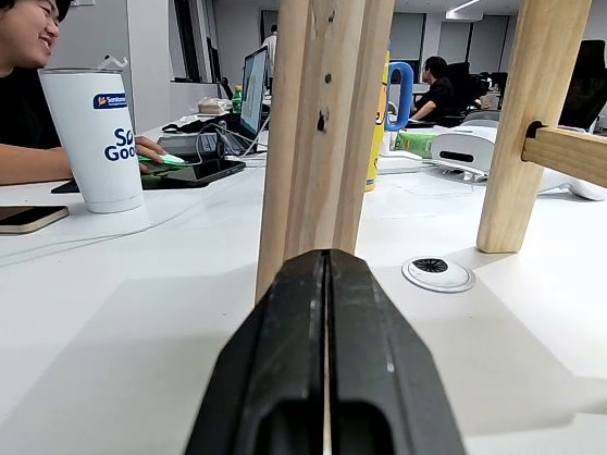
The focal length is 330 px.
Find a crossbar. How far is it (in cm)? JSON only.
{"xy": [586, 159], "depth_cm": 20.5}
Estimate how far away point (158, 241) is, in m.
0.342
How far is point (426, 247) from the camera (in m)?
0.326
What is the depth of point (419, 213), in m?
0.415
